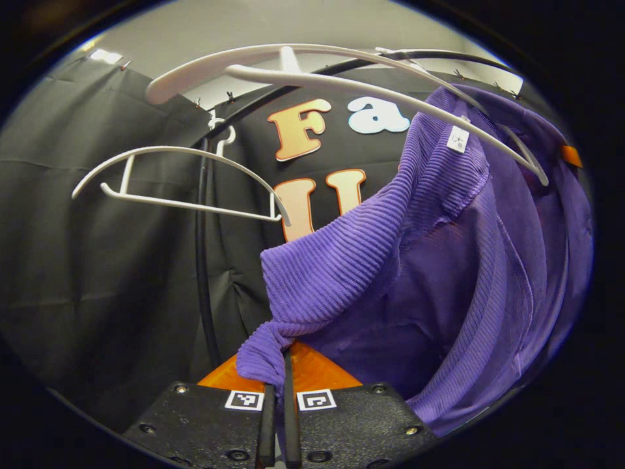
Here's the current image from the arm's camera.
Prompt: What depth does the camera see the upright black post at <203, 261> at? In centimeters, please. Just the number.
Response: 26.1

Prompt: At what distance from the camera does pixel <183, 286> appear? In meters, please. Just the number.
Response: 0.570

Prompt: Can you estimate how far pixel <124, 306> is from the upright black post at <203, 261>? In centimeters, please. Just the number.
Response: 38.9

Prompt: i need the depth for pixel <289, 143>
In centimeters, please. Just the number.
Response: 73.3

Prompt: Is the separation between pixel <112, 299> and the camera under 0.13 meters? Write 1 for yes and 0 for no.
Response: 0

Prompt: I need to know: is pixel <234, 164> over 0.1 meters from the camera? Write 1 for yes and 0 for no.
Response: 1

